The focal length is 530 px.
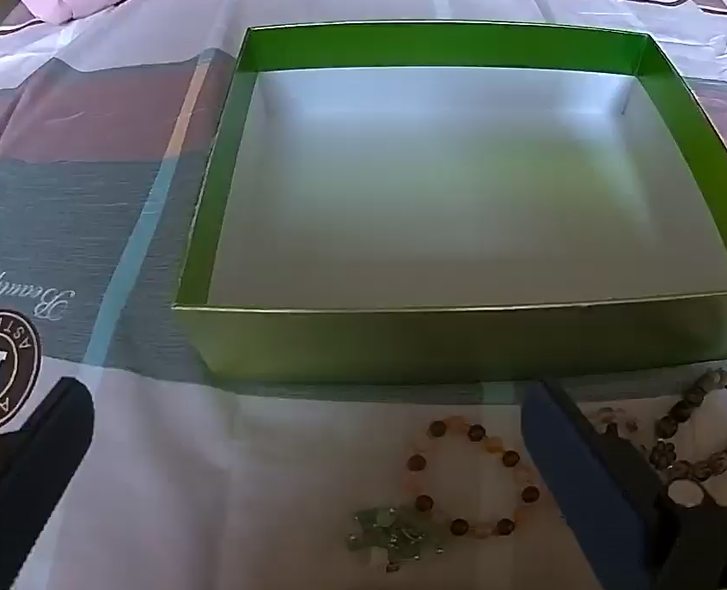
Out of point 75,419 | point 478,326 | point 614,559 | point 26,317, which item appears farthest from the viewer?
point 26,317

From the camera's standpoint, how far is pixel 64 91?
39.5 centimetres

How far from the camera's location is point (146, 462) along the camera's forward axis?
0.767 feet

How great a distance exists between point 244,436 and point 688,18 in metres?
0.595

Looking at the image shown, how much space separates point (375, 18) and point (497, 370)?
351 mm

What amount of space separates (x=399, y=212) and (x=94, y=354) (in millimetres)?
194

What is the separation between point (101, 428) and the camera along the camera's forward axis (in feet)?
0.793

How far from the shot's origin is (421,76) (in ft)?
1.091

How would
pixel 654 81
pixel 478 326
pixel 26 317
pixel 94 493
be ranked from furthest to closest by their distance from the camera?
pixel 654 81 > pixel 26 317 > pixel 94 493 > pixel 478 326

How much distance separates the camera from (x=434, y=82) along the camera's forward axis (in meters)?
0.337

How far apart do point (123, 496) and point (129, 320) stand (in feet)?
0.330

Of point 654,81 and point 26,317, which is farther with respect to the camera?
point 654,81

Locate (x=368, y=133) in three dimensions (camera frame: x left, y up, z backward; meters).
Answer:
(-0.004, 0.109, -0.348)

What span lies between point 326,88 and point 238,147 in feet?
0.300

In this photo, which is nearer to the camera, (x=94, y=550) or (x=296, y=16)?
(x=94, y=550)

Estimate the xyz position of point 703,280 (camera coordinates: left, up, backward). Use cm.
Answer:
(-20.4, 0.2, -26.9)

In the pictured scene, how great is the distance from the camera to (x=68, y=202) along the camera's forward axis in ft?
1.068

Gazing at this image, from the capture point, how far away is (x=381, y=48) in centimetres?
31.5

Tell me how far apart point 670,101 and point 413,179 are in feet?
0.597

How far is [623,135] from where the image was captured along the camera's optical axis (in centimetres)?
34.4

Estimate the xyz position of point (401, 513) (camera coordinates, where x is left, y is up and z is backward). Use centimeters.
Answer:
(-1.9, -9.8, -22.3)

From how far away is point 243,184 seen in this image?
0.298m

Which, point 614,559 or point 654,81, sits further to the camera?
point 654,81
